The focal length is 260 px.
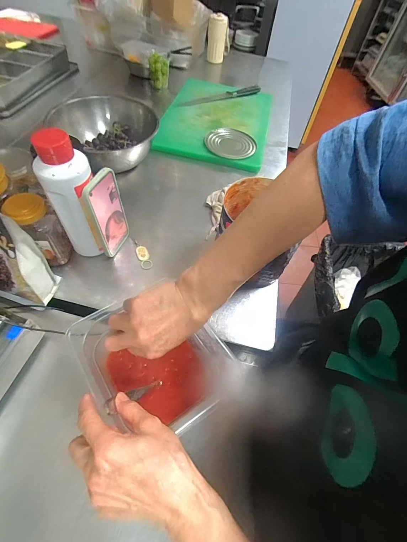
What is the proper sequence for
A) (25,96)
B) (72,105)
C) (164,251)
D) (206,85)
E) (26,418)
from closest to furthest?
(26,418), (164,251), (72,105), (25,96), (206,85)

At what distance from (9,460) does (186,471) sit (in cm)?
29.0

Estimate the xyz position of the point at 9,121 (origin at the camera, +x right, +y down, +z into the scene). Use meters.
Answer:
(-0.593, -0.458, 0.803)

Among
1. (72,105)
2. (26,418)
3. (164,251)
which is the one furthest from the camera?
(72,105)

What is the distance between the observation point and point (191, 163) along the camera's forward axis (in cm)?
73.2

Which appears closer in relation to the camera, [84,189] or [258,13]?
[84,189]

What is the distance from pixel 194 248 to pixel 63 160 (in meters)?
0.289

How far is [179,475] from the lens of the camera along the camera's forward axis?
0.214m

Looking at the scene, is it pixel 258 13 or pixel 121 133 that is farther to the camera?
pixel 258 13

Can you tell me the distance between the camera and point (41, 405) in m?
0.389

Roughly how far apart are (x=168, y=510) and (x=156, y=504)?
0.033 feet

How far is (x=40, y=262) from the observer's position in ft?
1.424

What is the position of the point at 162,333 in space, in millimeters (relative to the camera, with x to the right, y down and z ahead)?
(-44, 66, 279)

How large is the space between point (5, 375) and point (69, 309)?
132mm

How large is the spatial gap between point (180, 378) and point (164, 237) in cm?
32.7

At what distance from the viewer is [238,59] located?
1.178 metres

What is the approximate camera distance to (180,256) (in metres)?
0.557

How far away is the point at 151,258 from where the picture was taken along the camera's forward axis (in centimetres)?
55.2

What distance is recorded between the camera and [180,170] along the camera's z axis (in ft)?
2.344

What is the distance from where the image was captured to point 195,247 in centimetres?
57.8

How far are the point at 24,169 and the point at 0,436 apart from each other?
45.5 centimetres

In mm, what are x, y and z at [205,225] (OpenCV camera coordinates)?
(4, -108, 613)
